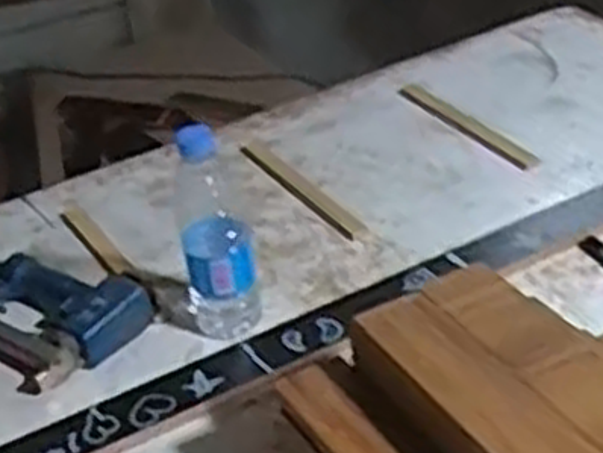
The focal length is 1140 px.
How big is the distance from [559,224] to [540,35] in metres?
0.455

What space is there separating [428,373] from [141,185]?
0.637 m

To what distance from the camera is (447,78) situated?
4.951ft

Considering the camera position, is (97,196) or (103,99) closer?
(97,196)

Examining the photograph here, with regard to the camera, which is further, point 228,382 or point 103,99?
point 103,99

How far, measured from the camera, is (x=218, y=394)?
101.6 centimetres

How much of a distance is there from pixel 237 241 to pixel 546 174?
426 millimetres

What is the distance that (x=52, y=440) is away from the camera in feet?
3.153

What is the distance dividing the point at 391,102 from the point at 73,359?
0.594 meters

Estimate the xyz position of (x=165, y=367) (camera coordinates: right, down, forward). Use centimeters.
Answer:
(-12.8, 13.3, 107.3)

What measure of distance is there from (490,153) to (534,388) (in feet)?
2.016

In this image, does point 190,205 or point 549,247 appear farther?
point 549,247

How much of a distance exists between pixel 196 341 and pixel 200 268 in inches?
2.84

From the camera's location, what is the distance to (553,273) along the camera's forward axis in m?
1.151

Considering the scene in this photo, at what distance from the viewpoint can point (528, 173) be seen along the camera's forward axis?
1.314m

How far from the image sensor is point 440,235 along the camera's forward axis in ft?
3.947

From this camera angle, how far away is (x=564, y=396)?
77.0 centimetres

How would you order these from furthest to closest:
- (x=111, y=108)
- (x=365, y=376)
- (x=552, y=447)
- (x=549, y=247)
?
(x=111, y=108), (x=549, y=247), (x=365, y=376), (x=552, y=447)

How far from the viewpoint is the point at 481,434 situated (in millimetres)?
730

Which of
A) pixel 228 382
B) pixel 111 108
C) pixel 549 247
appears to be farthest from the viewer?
pixel 111 108

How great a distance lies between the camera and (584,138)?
53.22 inches

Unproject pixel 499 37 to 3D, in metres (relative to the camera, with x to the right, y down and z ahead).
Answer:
(0.270, -0.259, 1.590)

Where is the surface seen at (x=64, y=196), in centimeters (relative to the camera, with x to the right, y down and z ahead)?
(-27.7, -3.6, 131.9)
